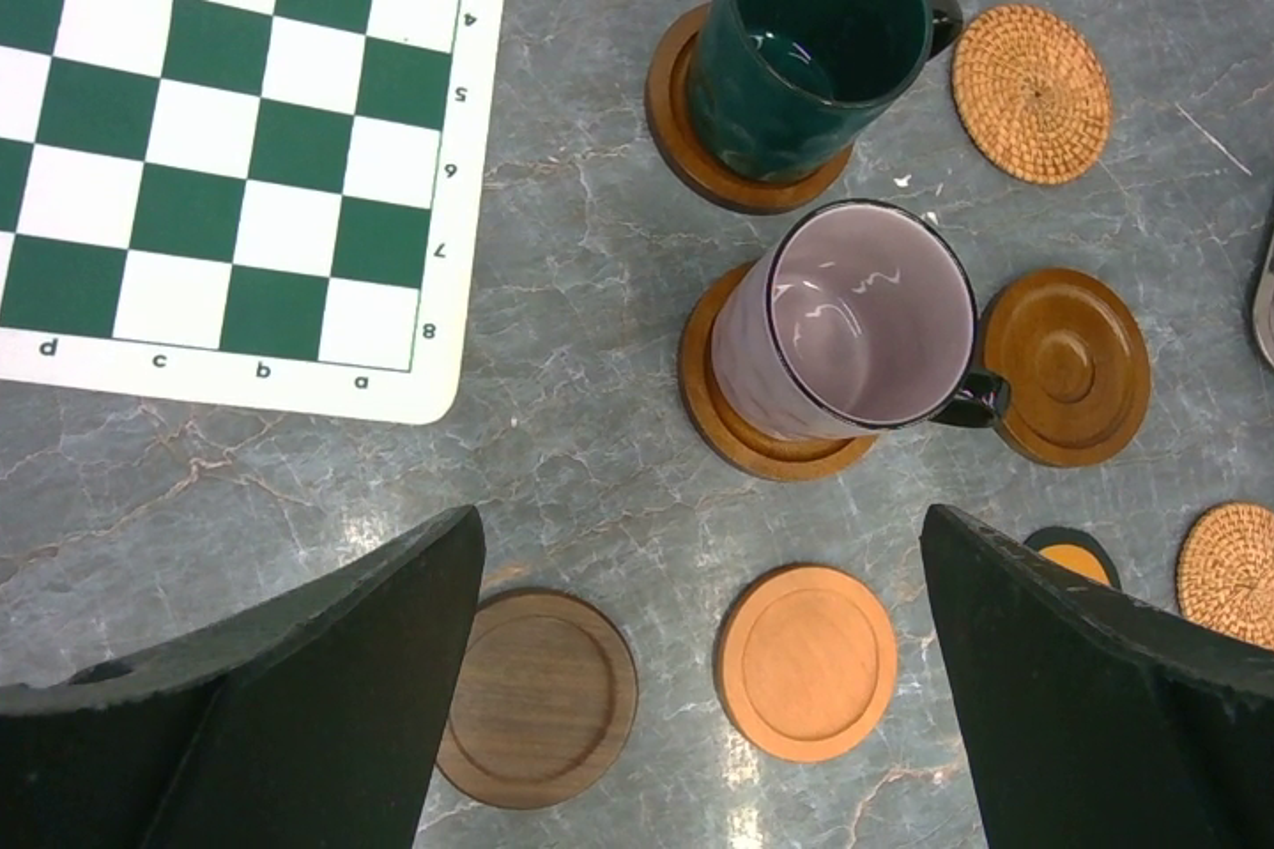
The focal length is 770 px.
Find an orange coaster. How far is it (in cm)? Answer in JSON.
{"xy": [805, 662], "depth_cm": 35.8}
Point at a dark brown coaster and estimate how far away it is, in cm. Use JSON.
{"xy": [758, 198], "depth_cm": 37.2}
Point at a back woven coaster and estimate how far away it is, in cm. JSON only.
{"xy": [1028, 75], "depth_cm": 43.5}
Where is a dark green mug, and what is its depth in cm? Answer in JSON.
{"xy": [821, 62], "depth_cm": 37.9}
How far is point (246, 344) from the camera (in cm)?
31.0
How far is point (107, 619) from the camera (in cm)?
28.7
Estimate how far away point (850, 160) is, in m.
0.402
